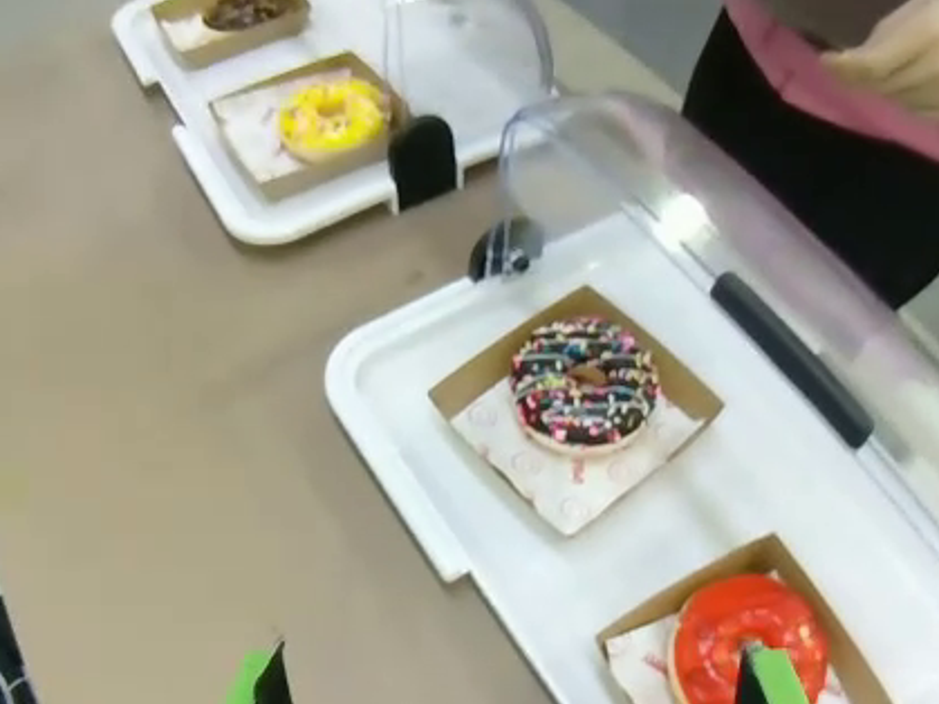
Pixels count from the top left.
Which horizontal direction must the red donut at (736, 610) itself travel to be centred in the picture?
left
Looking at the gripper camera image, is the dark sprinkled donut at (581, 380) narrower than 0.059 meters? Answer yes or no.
no
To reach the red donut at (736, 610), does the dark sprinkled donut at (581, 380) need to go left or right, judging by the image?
right
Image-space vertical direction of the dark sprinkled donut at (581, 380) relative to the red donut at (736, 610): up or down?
up
